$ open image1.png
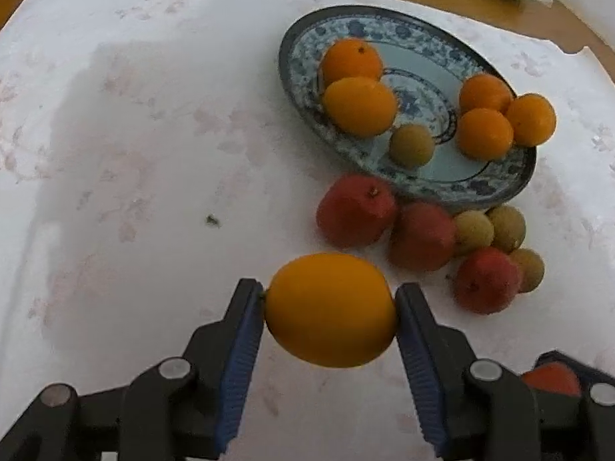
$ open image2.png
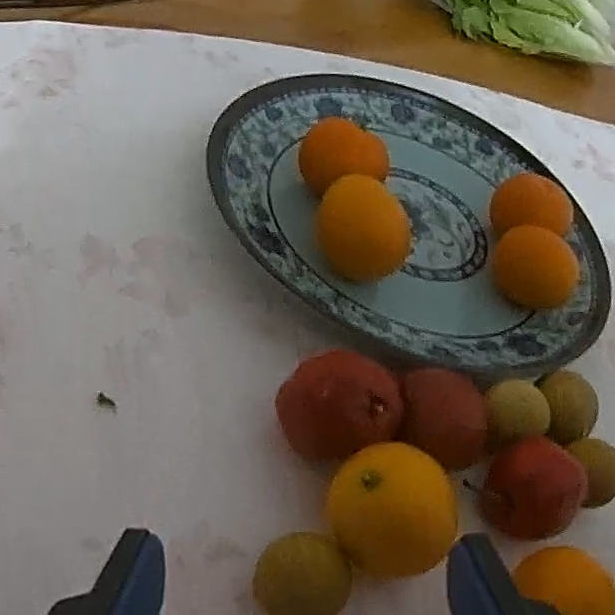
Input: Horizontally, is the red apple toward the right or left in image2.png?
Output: Right.
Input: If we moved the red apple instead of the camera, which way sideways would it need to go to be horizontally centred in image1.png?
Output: Left.
